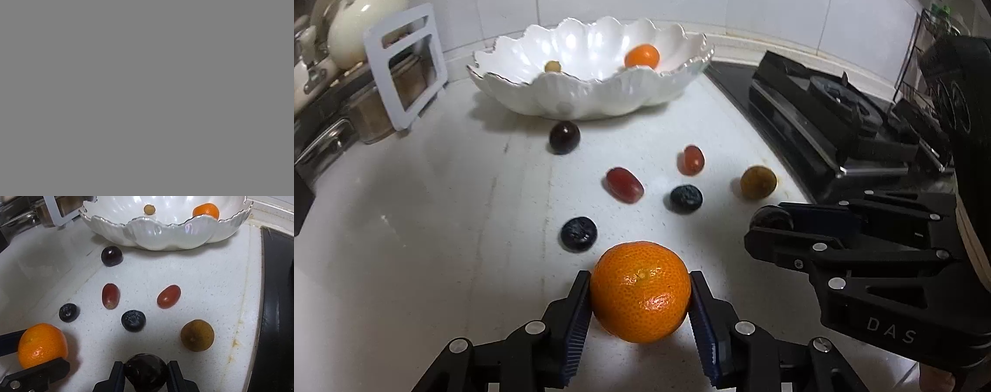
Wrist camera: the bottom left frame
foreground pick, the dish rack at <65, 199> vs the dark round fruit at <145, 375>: the dark round fruit
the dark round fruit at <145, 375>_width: 1.0 inches
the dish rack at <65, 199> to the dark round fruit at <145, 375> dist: 18.7 inches
